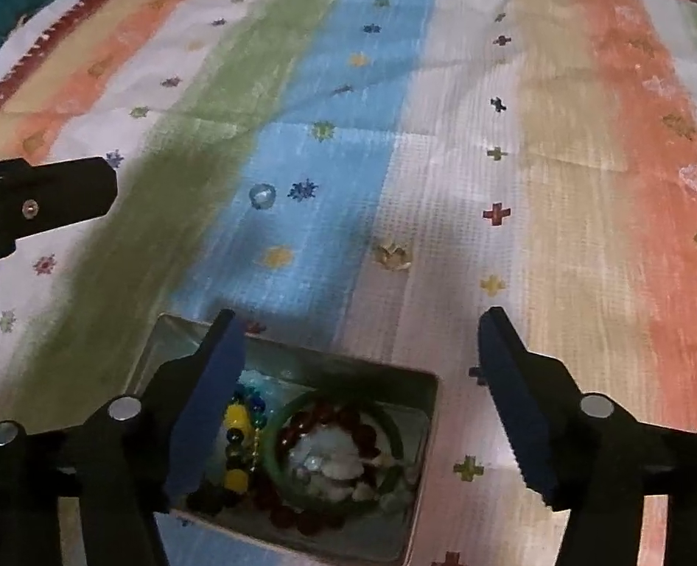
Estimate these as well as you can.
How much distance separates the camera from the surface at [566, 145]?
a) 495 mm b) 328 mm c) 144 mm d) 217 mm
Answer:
b
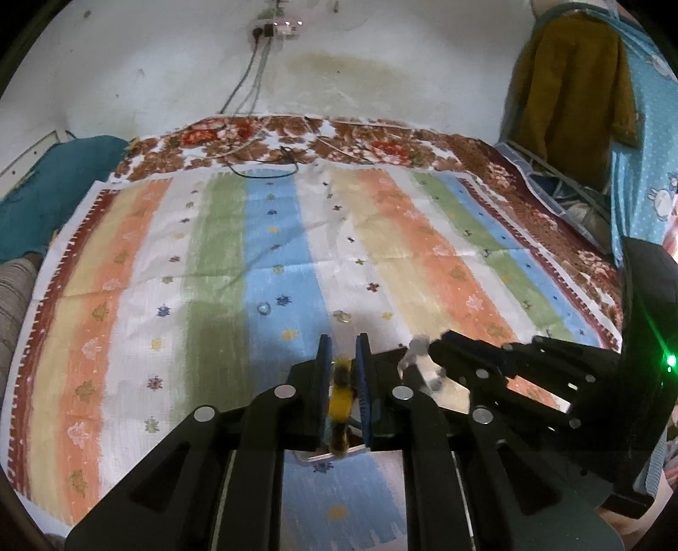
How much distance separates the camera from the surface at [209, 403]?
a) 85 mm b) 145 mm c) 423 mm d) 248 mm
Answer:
d
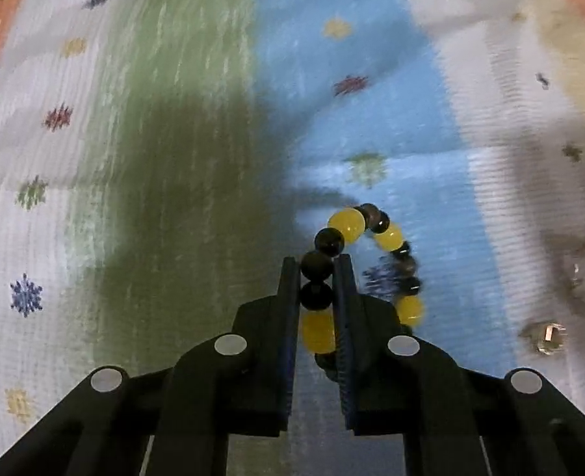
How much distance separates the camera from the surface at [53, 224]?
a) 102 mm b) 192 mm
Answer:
b
